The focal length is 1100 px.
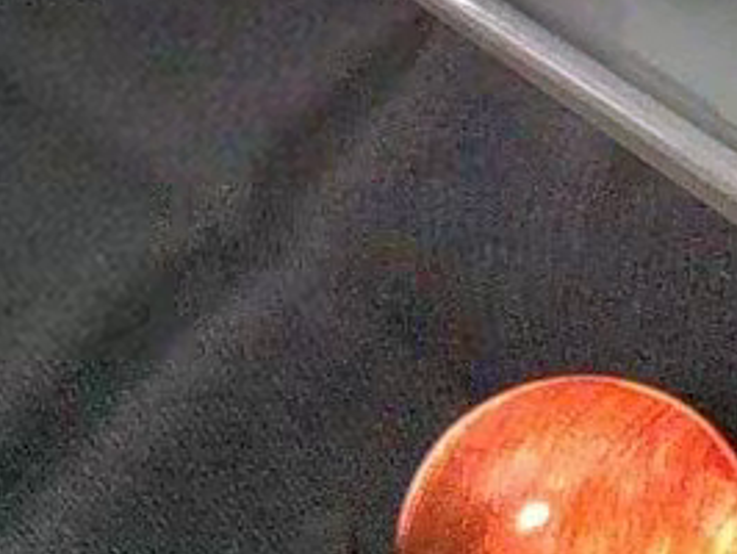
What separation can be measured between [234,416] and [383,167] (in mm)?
58

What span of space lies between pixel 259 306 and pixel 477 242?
0.046m

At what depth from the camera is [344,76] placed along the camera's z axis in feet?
0.777

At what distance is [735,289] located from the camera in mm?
210

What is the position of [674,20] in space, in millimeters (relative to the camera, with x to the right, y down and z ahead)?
(65, -54, 222)

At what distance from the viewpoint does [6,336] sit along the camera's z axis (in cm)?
23.0

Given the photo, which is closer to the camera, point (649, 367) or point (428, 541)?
point (428, 541)

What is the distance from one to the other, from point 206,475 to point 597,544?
0.256ft

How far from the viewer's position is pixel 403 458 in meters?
0.212

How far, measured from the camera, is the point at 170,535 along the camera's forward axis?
214 mm

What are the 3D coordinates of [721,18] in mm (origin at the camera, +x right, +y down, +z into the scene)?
(75, -55, 221)

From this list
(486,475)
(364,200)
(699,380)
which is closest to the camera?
(486,475)

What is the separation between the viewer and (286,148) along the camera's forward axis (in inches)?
9.20

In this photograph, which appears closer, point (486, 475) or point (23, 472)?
point (486, 475)

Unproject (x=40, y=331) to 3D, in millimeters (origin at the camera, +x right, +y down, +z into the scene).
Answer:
(-65, 10, 230)

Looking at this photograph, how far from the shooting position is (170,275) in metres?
0.229

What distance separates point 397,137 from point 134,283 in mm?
61

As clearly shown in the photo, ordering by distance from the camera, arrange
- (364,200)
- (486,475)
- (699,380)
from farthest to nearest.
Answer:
(364,200) > (699,380) > (486,475)

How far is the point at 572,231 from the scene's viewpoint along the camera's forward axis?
0.219m

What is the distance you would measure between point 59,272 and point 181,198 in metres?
0.028

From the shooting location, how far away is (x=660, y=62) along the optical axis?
0.221m

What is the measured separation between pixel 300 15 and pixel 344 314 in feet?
0.229

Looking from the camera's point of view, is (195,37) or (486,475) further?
(195,37)
